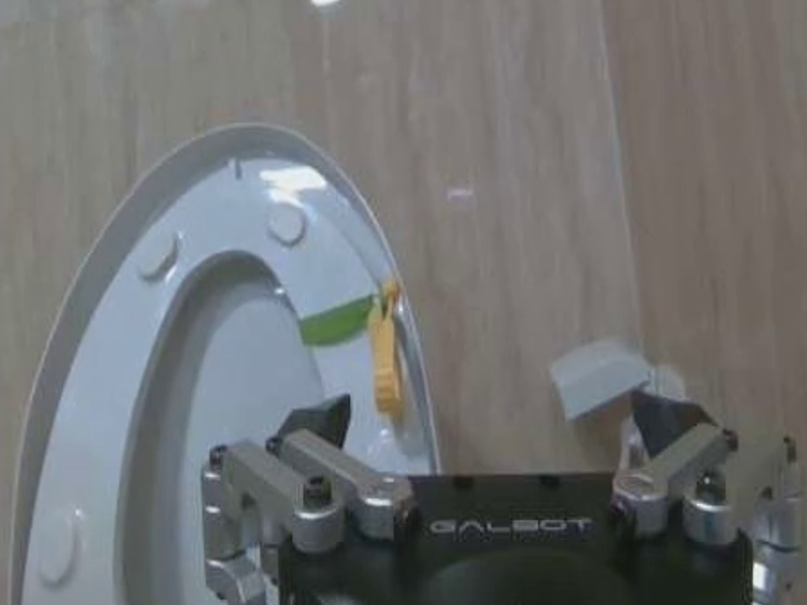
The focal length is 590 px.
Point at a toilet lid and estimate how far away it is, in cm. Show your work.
Pixel: (179, 354)
Edge pixels: (33, 390), (425, 390)
Size in pixels = 425 - 33 = 392 px
True size ≈ 36.6 cm
Distance = focal length · true size / size in pixels = 590 · 36.6 / 392 = 55.1 cm
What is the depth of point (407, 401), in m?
0.516
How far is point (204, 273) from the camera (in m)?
0.582
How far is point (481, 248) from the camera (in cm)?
86.1
